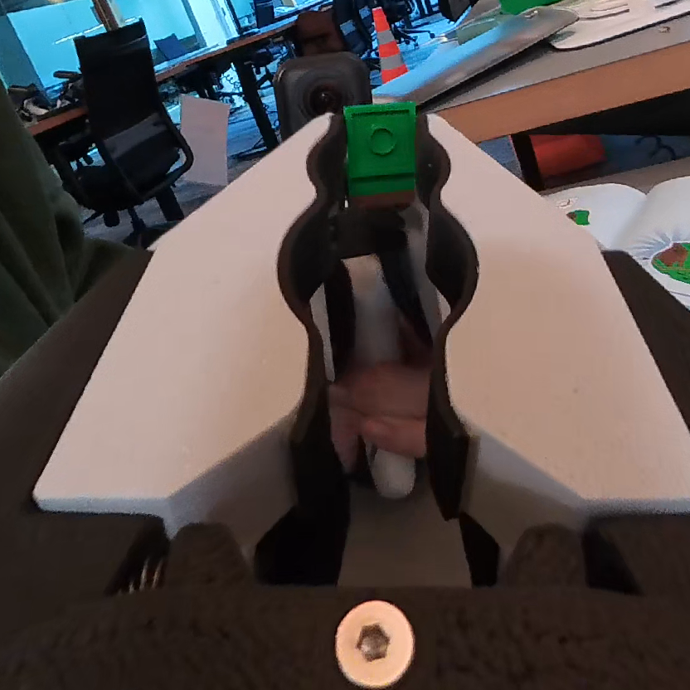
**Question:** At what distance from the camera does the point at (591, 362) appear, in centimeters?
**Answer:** 7.9 centimeters.

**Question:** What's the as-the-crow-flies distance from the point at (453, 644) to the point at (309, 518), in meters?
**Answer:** 0.230 meters.

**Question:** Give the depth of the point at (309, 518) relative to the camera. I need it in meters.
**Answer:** 0.283 meters.

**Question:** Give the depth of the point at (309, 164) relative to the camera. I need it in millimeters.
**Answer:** 111 millimeters.

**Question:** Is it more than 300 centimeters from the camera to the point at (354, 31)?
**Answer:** Yes.

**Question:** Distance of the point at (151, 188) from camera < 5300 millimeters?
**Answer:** Yes.

